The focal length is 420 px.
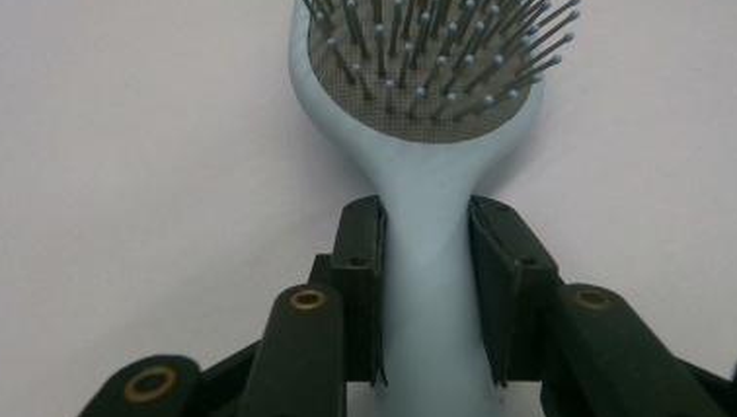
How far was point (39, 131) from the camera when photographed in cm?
14.9

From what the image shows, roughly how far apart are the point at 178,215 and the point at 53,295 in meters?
0.040

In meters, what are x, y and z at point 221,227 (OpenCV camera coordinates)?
(-0.043, 0.005, 0.125)

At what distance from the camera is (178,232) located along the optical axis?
0.415ft

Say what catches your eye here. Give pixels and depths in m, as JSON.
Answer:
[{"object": "brush", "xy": [427, 170], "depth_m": 0.093}]

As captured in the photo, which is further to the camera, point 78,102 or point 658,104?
point 78,102

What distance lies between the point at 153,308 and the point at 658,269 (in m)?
0.134

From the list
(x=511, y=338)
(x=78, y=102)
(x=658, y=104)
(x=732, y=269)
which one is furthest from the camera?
(x=78, y=102)

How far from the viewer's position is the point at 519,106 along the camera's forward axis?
9.5cm

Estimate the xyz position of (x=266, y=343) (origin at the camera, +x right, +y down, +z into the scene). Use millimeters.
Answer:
(-15, 19, 61)

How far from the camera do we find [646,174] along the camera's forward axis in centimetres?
11.6

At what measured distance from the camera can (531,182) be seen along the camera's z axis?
0.390ft

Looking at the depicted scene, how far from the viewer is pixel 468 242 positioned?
0.091 meters

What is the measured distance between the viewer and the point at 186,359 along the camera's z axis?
63mm

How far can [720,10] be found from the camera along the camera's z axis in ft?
0.443

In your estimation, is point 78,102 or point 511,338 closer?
point 511,338

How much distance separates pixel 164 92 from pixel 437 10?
105 millimetres

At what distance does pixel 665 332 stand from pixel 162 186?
14.5 centimetres
